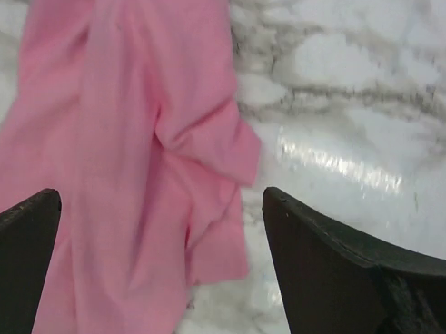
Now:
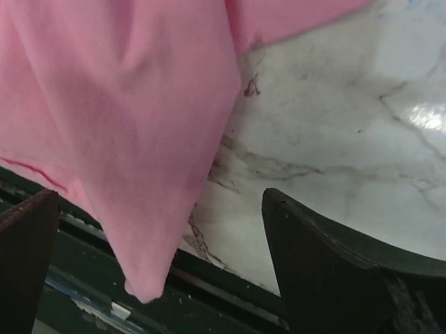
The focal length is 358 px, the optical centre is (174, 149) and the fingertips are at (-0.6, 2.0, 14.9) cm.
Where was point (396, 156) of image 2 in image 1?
out of view
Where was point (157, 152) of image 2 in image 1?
out of view
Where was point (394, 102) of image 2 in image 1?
[258, 321]
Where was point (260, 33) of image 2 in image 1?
[198, 279]
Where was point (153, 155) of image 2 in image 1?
out of view
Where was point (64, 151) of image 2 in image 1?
[66, 331]
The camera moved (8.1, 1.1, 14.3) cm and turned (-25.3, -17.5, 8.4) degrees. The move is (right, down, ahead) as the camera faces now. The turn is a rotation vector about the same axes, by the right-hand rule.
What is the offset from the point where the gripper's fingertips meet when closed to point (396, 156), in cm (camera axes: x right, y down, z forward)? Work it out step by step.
In image 1: out of view, so can't triangulate
Estimated depth ≈ 14.1 cm
Right of the camera ≈ 8.9 cm
Down from the camera ≈ 0.3 cm
Offset = (right, down, depth) - fingertips = (8.9, 0.3, 14.1) - (-0.6, 2.0, 14.9) = (9.5, -1.7, -0.8) cm
Between the fingers? no
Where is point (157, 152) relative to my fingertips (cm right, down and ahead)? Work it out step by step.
In image 1: out of view, so can't triangulate
Estimated depth ≈ 17.1 cm
Right of the camera = (x - centre x) × depth / focal length = (157 - 174) × 17.1 / 358 = -0.8 cm
Down from the camera = (y - centre y) × depth / focal length = (152 - 149) × 17.1 / 358 = 0.1 cm
Offset = (right, down, depth) - fingertips = (-0.8, 0.1, 17.1) - (-0.6, 2.0, 14.9) = (-0.2, -1.9, 2.2) cm
Between the fingers? no
